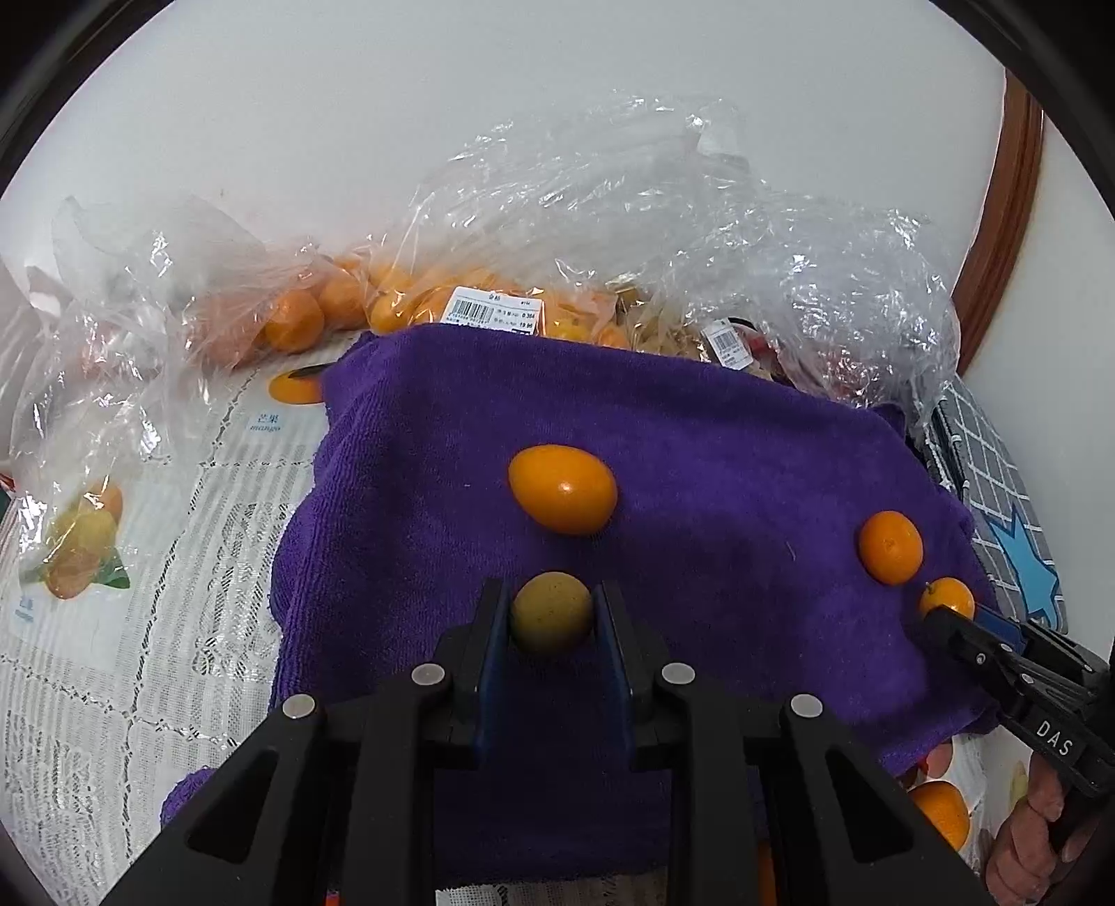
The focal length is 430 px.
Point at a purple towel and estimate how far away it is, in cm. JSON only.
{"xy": [732, 447], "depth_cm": 22.6}
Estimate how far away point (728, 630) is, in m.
0.146
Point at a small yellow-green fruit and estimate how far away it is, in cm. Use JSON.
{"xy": [552, 612], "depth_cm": 11.1}
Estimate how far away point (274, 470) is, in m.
0.160
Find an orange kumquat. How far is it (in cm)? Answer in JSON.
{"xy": [563, 490], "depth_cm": 14.8}
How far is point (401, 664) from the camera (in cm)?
11.1
